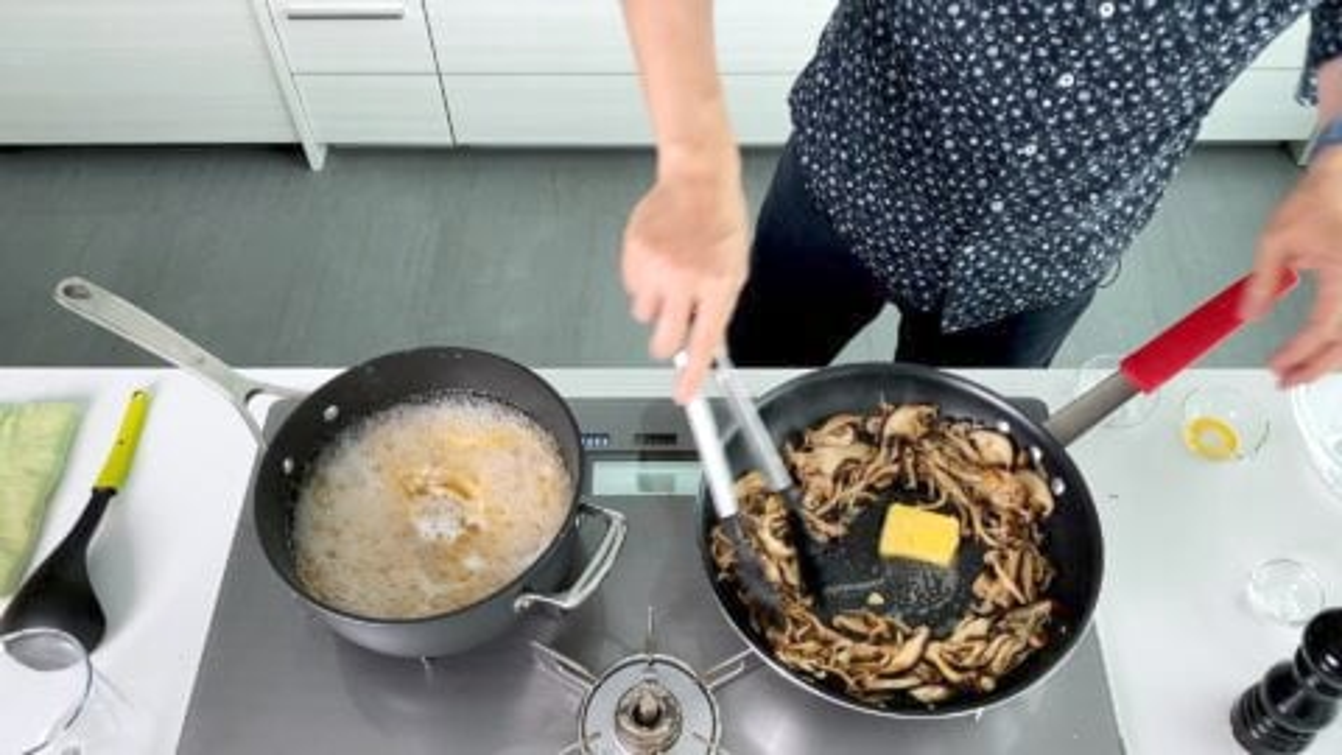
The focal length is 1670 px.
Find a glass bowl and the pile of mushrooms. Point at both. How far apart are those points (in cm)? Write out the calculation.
Glass bowl: at (1223, 423), depth ≈ 134.1 cm
Pile of mushrooms: at (926, 482), depth ≈ 125.3 cm
Difference across the image ≈ 25.5 cm
Depth difference = 134.1 - 125.3 = 8.8 cm
Total distance = sqrt(difference across the image^2 + depth difference^2) = sqrt(25.5^2 + 8.8^2) = 27.0 cm
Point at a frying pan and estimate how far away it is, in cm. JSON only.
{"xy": [951, 583], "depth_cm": 121.1}
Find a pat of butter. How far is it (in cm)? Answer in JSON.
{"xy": [918, 535], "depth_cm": 121.2}
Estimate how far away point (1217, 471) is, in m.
1.318
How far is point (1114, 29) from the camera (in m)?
1.207
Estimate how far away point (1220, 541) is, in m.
1.278
